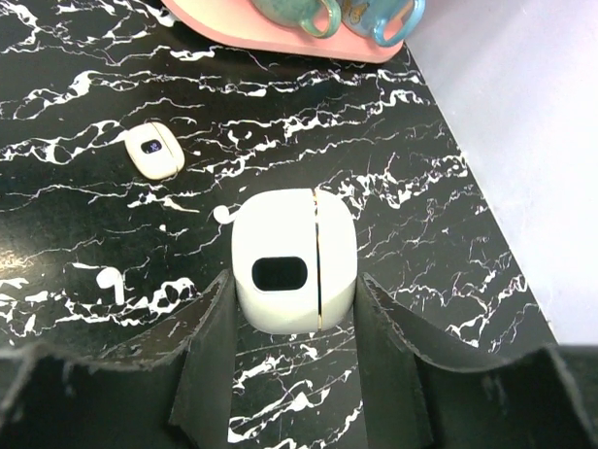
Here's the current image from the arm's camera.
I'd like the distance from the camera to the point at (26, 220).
About 30.3 centimeters.
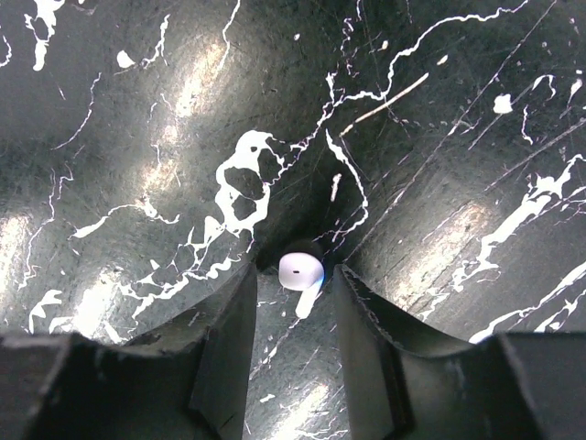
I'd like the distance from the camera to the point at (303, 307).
About 16.0 centimeters.
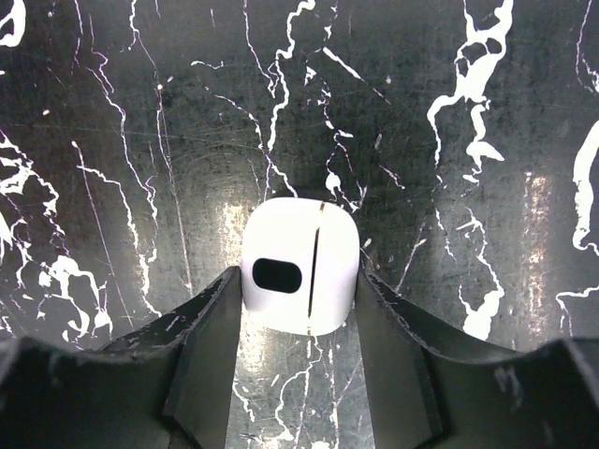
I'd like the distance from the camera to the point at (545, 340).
About 15.0 centimeters.
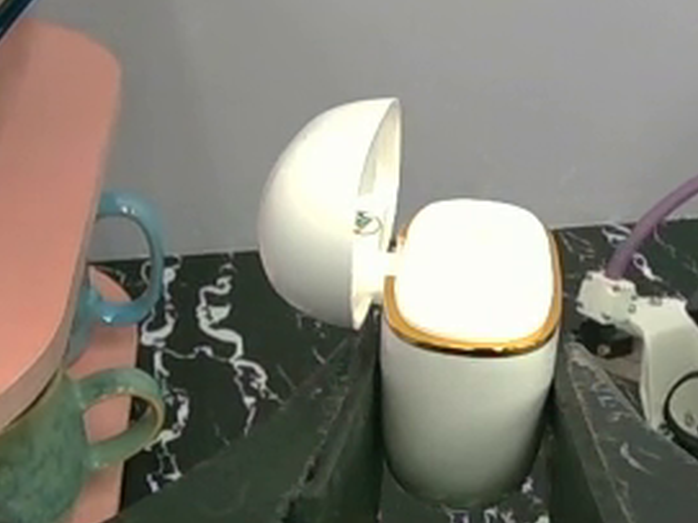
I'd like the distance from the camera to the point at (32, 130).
About 49.8 centimeters.
